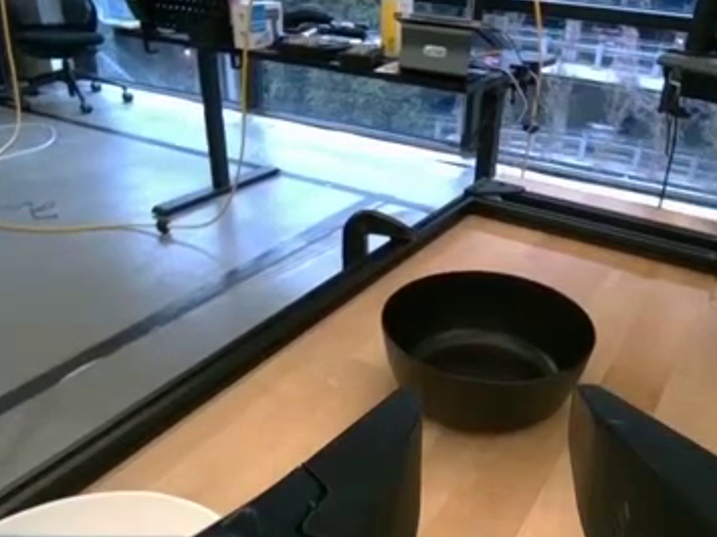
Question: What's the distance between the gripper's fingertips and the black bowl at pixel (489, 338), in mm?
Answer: 449

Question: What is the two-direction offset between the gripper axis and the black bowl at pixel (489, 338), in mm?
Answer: right: 31 / down: 161

